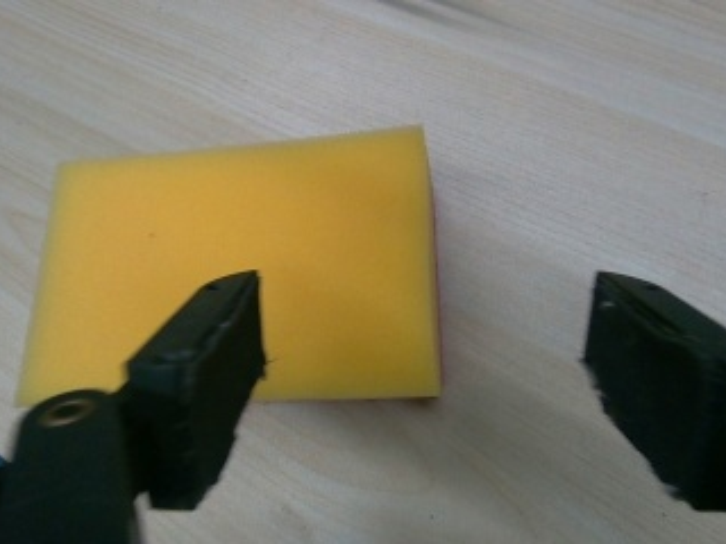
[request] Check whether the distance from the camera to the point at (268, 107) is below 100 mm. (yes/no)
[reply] No.
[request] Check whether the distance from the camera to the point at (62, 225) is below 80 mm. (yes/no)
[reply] No.
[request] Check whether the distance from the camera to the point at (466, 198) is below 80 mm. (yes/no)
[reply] No.
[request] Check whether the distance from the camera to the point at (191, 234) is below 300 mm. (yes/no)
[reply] Yes.
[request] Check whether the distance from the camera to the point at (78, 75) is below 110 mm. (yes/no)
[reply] No.
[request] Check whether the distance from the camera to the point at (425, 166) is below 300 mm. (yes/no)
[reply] Yes.
